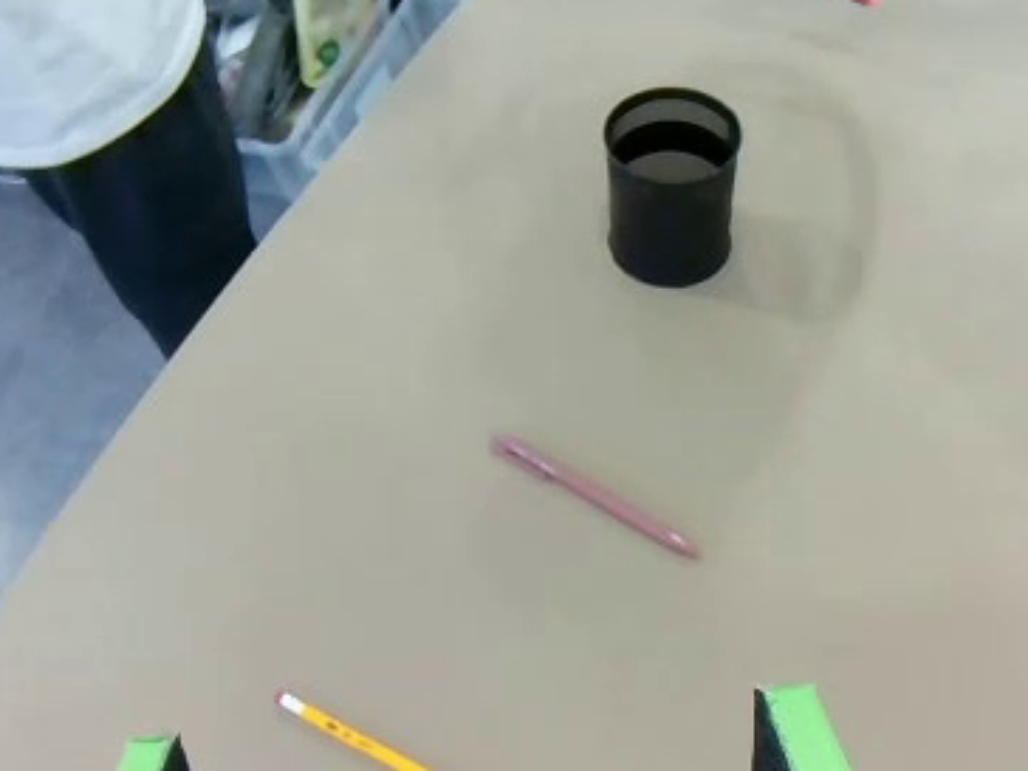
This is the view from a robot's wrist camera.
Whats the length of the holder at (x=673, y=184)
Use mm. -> close to 127 mm
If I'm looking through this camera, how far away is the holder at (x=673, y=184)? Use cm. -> It's roughly 57.0 cm from the lens.
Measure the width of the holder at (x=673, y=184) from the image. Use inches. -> About 3.0 in.
